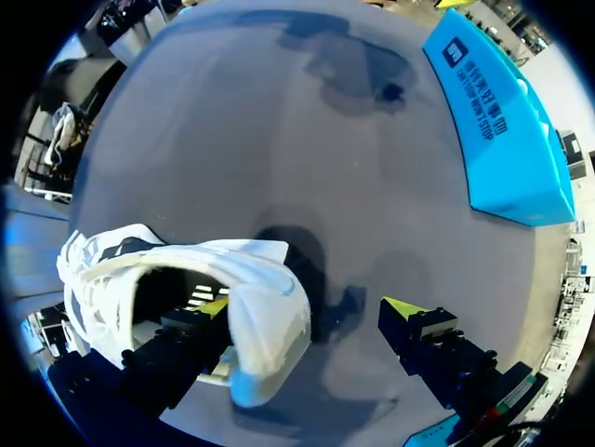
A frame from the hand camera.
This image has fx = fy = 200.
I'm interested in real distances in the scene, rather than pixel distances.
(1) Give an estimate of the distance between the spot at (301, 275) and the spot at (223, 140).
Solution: About 0.153 m.
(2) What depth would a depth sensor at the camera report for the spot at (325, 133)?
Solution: Roughly 0.181 m from the viewpoint.
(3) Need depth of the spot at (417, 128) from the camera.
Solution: The camera is 0.195 m from the spot at (417, 128).
